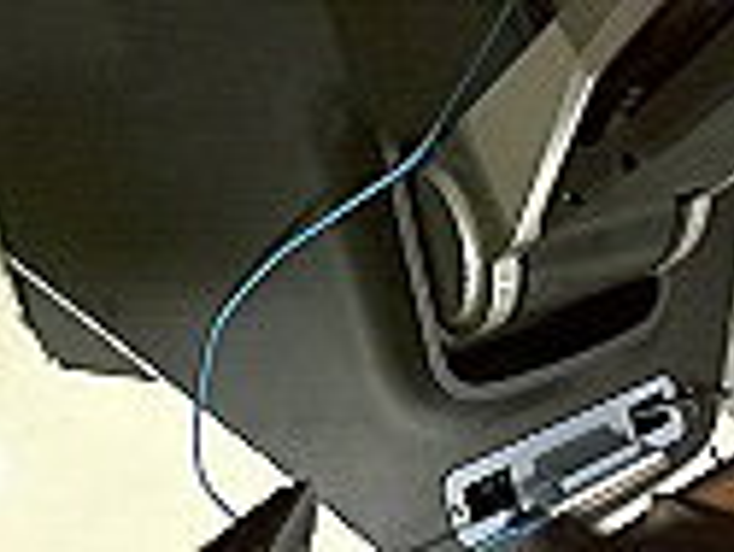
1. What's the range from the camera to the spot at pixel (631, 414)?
0.421 m
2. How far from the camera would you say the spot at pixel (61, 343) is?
0.337 m
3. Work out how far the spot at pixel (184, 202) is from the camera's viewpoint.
0.330 m
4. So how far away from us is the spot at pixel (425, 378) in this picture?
0.350 m
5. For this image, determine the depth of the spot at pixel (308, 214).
0.345 m
